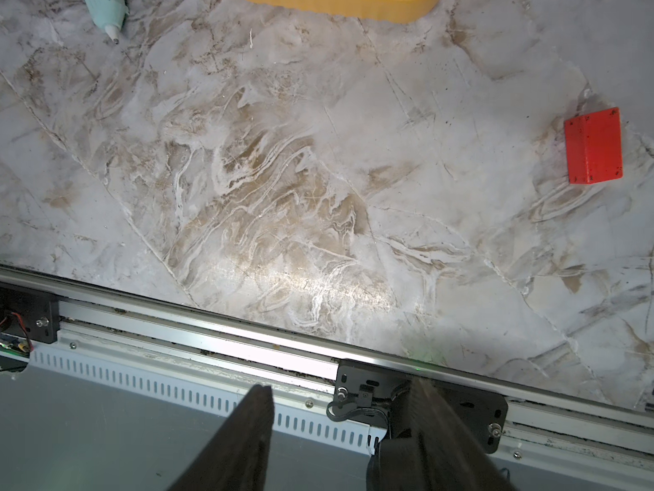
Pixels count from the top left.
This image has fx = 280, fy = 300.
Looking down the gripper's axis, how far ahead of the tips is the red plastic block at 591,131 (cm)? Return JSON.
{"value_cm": 20.2}

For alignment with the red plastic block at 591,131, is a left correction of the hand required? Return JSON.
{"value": false}

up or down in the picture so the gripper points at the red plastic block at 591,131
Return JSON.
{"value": "up"}

